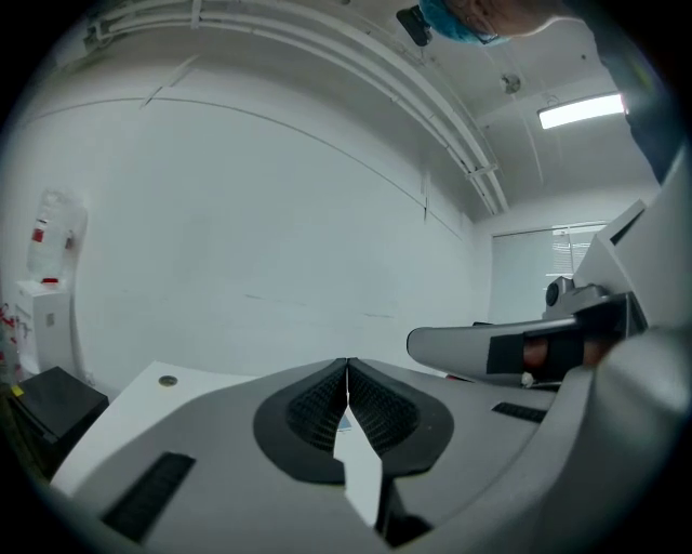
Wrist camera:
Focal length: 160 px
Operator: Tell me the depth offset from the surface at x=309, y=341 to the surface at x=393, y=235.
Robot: about 343 mm
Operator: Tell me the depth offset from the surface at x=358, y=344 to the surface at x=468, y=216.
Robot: about 1046 mm
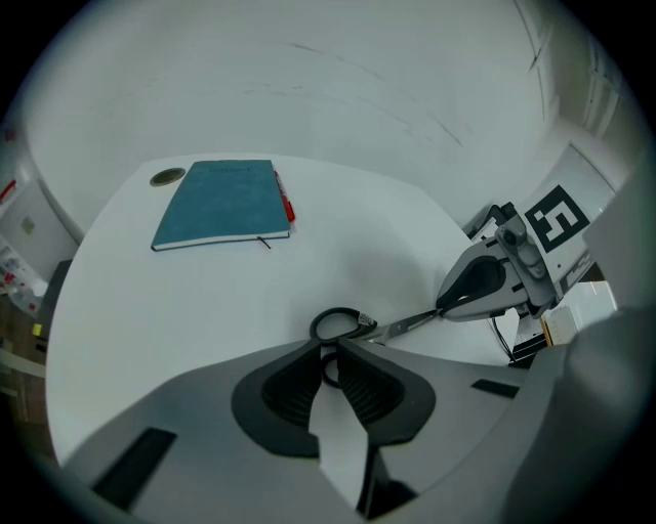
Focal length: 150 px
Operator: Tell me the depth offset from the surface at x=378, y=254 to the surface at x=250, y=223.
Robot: about -48 mm
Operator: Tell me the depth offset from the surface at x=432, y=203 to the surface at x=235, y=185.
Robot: about -305 mm
